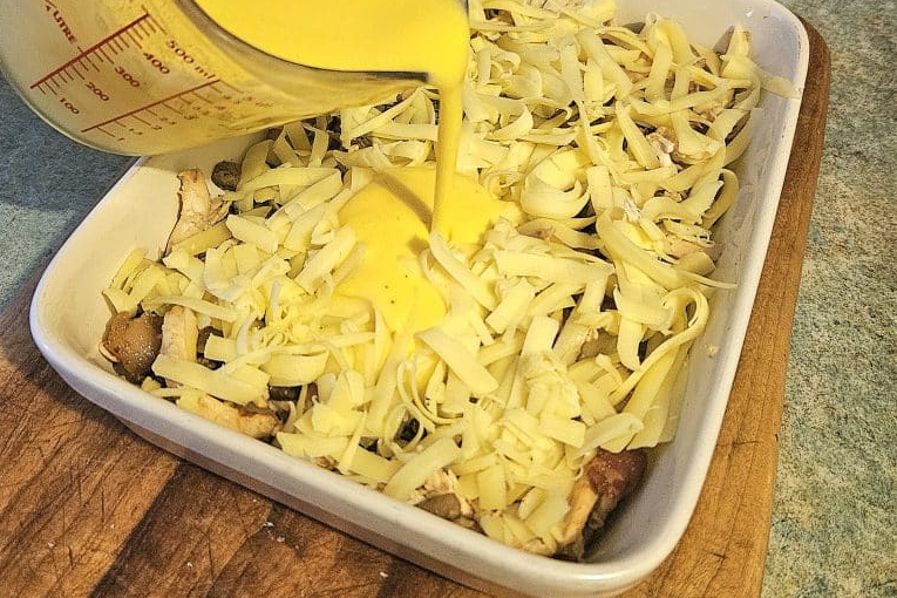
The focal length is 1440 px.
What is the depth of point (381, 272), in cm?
53.4
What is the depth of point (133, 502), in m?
0.514
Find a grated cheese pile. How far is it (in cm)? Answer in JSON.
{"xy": [509, 301], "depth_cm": 52.2}
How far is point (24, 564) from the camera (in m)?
0.499
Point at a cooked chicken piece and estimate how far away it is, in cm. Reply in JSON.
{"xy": [600, 495], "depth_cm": 48.7}
